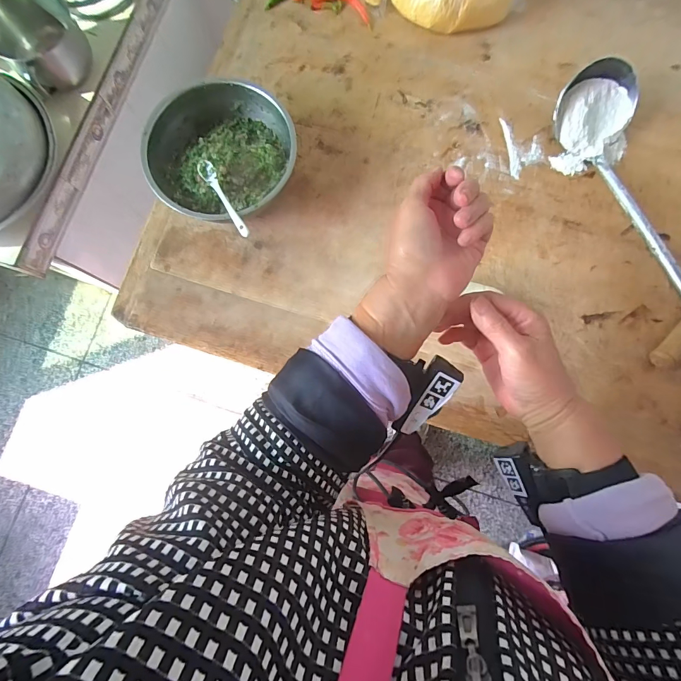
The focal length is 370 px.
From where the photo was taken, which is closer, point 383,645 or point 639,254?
point 383,645

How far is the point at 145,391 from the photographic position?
1.446m

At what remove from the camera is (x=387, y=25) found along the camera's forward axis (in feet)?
2.289

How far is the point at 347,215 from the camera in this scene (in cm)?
61.9

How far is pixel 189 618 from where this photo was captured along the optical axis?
0.135 meters

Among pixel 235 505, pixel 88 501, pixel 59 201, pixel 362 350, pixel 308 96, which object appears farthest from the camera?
pixel 88 501

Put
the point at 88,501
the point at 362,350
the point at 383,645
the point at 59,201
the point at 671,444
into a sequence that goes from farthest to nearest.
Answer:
the point at 88,501 > the point at 59,201 > the point at 671,444 > the point at 362,350 > the point at 383,645

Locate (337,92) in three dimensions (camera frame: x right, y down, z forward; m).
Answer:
(-0.005, -0.440, 0.664)

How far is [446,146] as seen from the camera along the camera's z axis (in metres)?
0.652

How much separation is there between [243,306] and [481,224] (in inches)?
15.96

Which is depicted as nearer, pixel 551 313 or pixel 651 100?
pixel 551 313

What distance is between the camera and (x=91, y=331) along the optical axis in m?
1.398

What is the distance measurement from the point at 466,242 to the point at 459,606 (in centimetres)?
23.5

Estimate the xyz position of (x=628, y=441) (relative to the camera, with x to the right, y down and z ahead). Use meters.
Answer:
(0.427, 0.149, 0.555)

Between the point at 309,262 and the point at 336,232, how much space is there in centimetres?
6.7

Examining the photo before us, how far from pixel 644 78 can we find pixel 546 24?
0.203 m

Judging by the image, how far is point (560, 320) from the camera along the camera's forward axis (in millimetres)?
596

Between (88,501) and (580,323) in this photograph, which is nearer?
(580,323)

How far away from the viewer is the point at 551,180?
63.6 cm

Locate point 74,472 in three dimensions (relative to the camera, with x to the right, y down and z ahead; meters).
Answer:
(-1.048, 0.521, 1.473)

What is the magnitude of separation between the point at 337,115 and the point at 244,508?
25.96 inches

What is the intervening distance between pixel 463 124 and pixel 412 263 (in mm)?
515

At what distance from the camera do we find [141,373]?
4.625ft
